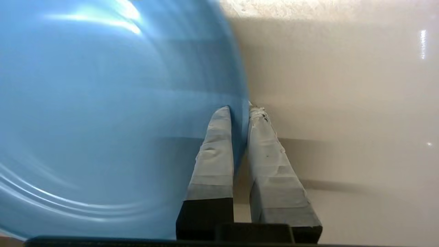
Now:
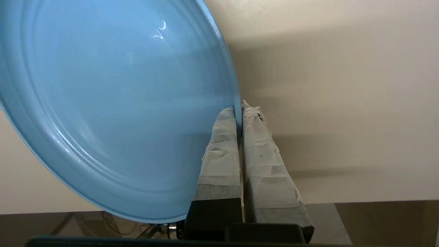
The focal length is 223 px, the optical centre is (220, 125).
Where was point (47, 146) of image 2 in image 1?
out of view
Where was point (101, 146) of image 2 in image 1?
[44, 174]
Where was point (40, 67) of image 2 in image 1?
out of view
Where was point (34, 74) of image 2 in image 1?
out of view
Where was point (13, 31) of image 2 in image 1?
out of view
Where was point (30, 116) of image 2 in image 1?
out of view
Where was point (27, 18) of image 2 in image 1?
out of view
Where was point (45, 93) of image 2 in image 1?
out of view
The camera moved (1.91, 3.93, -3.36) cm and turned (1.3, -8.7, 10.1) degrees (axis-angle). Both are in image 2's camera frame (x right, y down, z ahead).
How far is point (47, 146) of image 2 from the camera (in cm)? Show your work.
In image 1: out of view, so can't triangulate
Estimated depth ~ 19.9 cm
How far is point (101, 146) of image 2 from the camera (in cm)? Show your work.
In image 1: (44, 174)
Lens distortion: small
With the camera's turn undone = (44, 174) rotated by (-1.3, 8.7, -10.1) degrees = (103, 199)
Shift in y = 199 - 146 = 53 px
Pixels from centre = 199 - 125 = 74 px
Depth = (focal length * move down - pixels from centre * move ahead) / shift = (223 * 3.93 - 74 * (-3.36)) / 53 = (876.39 - (-248.64)) / 53 = 1125.03 / 53 = 21.2 cm
